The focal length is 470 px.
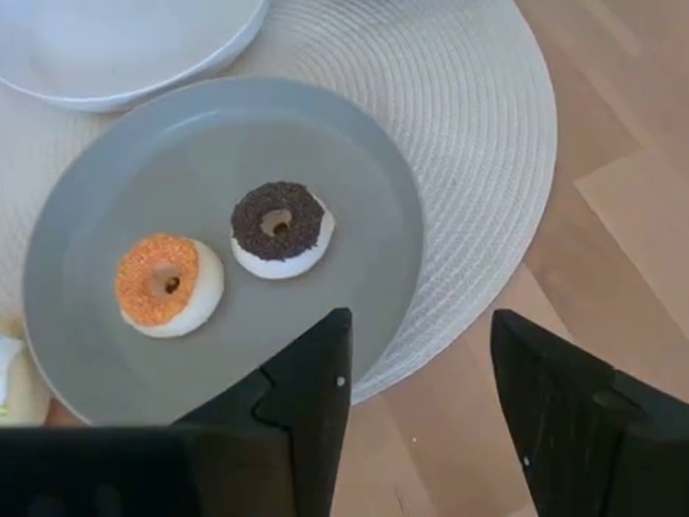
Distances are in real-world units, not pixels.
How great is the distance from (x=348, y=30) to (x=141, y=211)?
17.1 centimetres

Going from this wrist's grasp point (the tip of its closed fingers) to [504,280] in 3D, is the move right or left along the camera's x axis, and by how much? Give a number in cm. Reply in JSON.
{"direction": "right", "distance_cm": 5.9}

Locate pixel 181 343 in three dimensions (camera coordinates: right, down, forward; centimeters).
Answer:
(-7.8, 4.1, 23.1)

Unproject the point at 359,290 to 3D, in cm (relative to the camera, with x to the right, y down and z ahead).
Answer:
(0.8, 1.6, 23.0)

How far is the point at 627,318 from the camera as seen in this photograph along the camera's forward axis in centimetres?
21.3

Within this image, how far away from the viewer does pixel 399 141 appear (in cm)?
26.5

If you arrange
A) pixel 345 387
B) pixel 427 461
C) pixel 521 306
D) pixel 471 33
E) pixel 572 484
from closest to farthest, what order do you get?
1. pixel 572 484
2. pixel 345 387
3. pixel 427 461
4. pixel 521 306
5. pixel 471 33

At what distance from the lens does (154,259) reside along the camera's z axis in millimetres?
227

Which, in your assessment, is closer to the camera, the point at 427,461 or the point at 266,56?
the point at 427,461

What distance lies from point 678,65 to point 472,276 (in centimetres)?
18.8

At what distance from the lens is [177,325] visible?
218mm

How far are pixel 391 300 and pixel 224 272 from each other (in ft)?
0.28

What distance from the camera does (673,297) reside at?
0.21 meters

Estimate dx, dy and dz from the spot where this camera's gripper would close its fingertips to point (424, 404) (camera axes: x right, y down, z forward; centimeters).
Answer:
(1.6, 4.8, 10.2)

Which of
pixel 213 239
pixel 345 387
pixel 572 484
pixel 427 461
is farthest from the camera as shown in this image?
pixel 213 239

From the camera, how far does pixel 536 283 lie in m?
0.23

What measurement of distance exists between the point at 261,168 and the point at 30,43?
0.601 ft

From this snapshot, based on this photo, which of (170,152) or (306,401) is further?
(170,152)

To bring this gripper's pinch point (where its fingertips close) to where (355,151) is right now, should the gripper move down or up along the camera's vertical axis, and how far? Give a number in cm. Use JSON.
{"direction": "up", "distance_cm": 7.8}

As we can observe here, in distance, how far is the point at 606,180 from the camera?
9.45 inches

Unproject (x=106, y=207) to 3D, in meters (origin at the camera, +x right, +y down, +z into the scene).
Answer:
(-0.128, -0.028, 0.264)

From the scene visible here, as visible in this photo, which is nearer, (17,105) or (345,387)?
(345,387)

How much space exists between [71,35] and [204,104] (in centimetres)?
12.7

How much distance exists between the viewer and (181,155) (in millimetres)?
273

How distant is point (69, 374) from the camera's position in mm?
217

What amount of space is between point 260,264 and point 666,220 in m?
0.21

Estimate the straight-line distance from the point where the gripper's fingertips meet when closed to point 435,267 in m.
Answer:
0.13
